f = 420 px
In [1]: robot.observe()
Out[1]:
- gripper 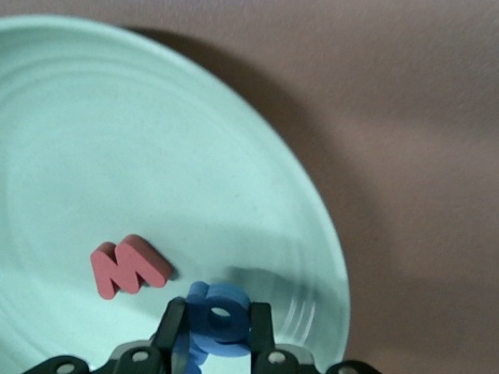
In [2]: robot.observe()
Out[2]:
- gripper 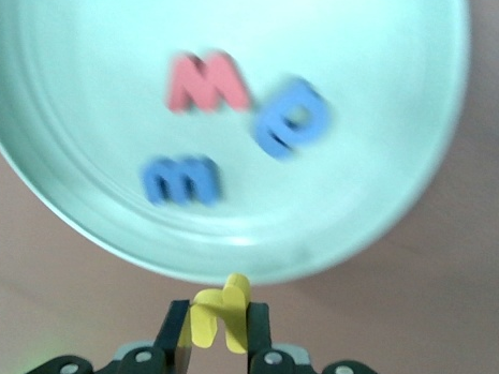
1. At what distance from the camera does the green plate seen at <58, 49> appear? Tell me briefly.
Maybe 18.4 cm.
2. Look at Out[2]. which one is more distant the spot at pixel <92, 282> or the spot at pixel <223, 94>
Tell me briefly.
Looks like the spot at pixel <92, 282>.
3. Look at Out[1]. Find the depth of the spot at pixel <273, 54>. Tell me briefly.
I'd say 13.8 cm.
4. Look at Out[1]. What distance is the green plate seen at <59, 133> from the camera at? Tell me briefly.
Its depth is about 16.6 cm.
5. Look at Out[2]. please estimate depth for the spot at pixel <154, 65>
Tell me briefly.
About 18.1 cm from the camera.
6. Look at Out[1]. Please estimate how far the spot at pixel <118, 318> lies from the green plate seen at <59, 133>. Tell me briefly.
roughly 9.3 cm
